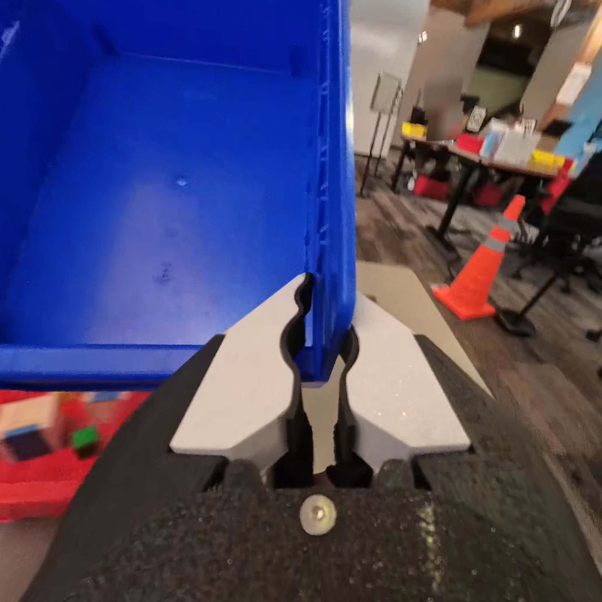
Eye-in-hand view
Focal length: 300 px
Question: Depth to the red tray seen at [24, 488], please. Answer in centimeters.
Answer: around 23.8 centimeters

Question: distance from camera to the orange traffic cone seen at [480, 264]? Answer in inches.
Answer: around 65.7 inches

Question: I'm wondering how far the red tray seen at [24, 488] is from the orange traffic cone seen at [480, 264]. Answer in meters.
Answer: around 1.938 meters

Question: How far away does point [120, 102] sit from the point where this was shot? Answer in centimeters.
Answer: around 25.4 centimeters

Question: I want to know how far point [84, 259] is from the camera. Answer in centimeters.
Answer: around 20.4 centimeters

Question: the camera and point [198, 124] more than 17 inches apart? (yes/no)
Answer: no

